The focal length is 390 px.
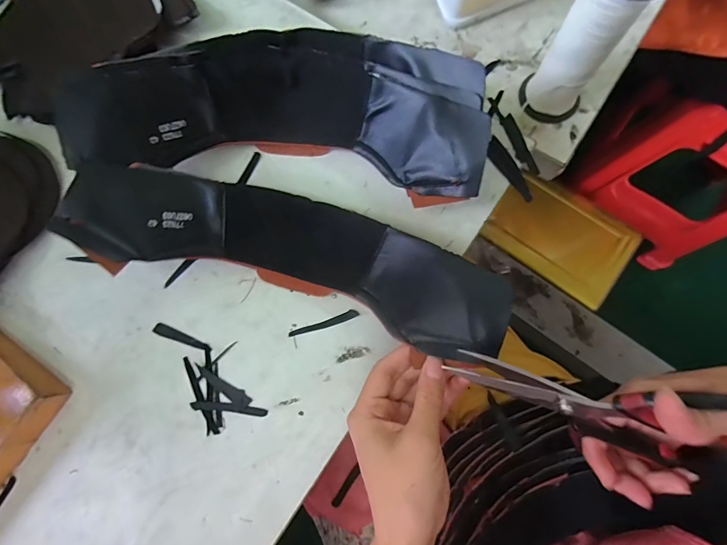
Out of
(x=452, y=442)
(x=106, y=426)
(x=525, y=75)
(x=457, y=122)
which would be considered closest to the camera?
(x=457, y=122)

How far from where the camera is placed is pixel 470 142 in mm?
283

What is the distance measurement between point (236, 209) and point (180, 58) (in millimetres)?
127

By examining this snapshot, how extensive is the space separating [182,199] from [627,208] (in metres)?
1.055

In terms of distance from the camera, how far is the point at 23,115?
0.382 meters

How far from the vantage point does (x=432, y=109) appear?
0.296 m

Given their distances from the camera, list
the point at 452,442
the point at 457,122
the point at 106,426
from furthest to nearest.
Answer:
the point at 452,442, the point at 106,426, the point at 457,122

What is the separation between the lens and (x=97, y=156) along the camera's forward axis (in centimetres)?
30.1

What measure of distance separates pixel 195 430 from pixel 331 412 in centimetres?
11.2

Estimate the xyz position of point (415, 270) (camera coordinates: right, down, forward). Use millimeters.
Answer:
(39, -2, 286)

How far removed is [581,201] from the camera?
2.968 feet

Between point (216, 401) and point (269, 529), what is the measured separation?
107 mm

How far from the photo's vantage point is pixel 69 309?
1.129 feet

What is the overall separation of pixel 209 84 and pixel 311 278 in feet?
0.604

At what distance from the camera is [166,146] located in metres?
0.325

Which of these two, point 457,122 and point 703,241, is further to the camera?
point 703,241

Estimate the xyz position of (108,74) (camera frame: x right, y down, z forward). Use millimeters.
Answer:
(-198, -154, 301)

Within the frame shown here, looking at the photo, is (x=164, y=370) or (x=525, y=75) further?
(x=525, y=75)

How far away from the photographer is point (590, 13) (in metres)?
0.287

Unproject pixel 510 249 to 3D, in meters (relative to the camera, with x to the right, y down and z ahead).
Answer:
(0.337, -0.053, 0.889)

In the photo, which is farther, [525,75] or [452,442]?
[525,75]

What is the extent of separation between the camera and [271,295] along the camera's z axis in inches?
13.20

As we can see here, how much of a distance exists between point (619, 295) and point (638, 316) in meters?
0.082
